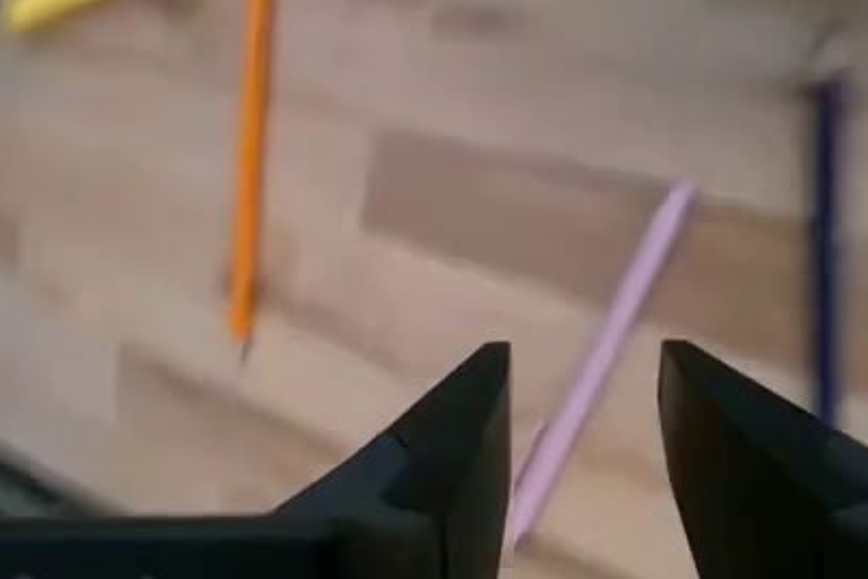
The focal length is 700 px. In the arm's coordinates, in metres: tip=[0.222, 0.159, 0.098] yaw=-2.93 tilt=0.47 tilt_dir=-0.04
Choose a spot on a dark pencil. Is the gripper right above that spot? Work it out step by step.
Dark pencil: at (823, 227)
Going straight down, the gripper lands at: (733, 227)
Gap right in the picture ~ 0.025 m
Gap up in the picture ~ 0.003 m
Picture right, in the arm's axes = (cos(yaw), sin(yaw)) = (cos(-2.93), sin(-2.93)) = (-0.978, -0.210)
Picture up, in the arm's axes = (-sin(yaw), cos(yaw)) = (0.210, -0.978)
Move = gap right * picture right + gap up * picture up = 0.025 * (-0.978, -0.210) + 0.003 * (0.210, -0.978) = (-0.024, -0.008) m
Target = tip + move = (0.222, 0.159) + (-0.024, -0.008) = (0.198, 0.151) m
Length of the move = sqrt((-0.024)**2 + (-0.008)**2) = 0.025 m
Lined up (within 0.02 m)? 0.025 >= 0.02, so no
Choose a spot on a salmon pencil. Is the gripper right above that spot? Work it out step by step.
Salmon pencil: at (609, 346)
Going straight down, the gripper lands at: (733, 227)
Gap right in the picture ~ -0.035 m
Gap up in the picture ~ -0.042 m
Picture right, in the arm's axes = (cos(yaw), sin(yaw)) = (cos(-2.93), sin(-2.93)) = (-0.978, -0.210)
Picture up, in the arm's axes = (-sin(yaw), cos(yaw)) = (0.210, -0.978)
Move = gap right * picture right + gap up * picture up = -0.035 * (-0.978, -0.210) + (-0.042) * (0.210, -0.978) = (0.025, 0.048) m
Target = tip + move = (0.222, 0.159) + (0.025, 0.048) = (0.247, 0.207) m
Length of the move = sqrt(0.025**2 + 0.048**2) = 0.054 m
Lined up (within 0.02 m)? 0.054 >= 0.02, so no
